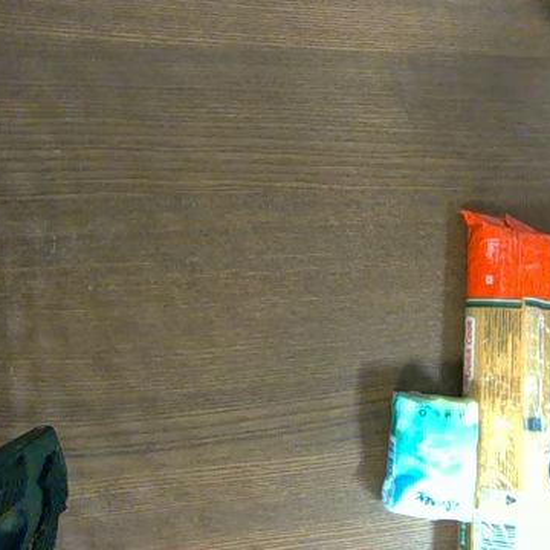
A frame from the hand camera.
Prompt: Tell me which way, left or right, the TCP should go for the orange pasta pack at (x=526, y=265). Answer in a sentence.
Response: Horizontally, the orange pasta pack at (x=526, y=265) is offset from the gripper to the right.

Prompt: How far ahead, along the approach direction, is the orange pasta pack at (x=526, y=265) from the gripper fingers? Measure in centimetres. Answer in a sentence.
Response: Counting only the direction the gripper points, the orange pasta pack at (x=526, y=265) is ahead of the jaw tips by 23 centimetres.

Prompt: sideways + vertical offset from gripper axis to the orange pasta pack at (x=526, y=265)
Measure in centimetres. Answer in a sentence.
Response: The sideways and vertical offset from the gripper's axis to the orange pasta pack at (x=526, y=265) is 14 centimetres to the right and 7 centimetres down.

